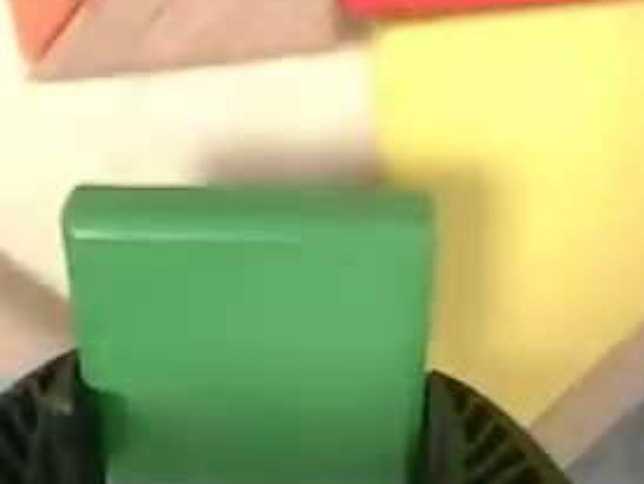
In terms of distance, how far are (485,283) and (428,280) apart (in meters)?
0.03

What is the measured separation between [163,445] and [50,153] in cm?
3.8

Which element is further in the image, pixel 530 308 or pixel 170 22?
pixel 530 308

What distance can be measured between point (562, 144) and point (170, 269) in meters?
0.05

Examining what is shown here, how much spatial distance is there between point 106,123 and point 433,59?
0.128ft

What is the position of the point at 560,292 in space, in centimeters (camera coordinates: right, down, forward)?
(2.9, 0.6, 13.1)

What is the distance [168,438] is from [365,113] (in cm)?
4.4

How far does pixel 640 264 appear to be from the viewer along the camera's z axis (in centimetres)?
13.0

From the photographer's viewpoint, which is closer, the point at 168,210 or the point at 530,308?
the point at 168,210

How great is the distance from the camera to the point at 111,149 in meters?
0.13

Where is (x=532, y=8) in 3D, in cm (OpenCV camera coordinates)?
(2.2, -2.5, 11.5)

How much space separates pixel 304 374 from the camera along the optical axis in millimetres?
110

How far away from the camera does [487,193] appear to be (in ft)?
0.41

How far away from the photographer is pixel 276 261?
102 mm

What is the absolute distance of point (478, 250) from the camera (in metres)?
0.13

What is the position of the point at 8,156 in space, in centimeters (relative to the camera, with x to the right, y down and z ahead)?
(-3.8, -1.0, 12.6)

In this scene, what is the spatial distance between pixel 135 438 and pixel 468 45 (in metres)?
0.06

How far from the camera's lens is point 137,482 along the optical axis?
0.12 m

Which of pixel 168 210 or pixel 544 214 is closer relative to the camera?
pixel 168 210

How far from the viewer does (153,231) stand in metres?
0.10

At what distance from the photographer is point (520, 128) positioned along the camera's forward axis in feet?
0.40
